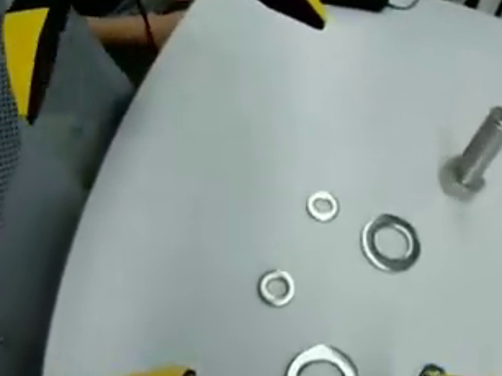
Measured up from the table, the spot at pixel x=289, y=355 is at 0.000 metres.
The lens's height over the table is 0.171 metres.
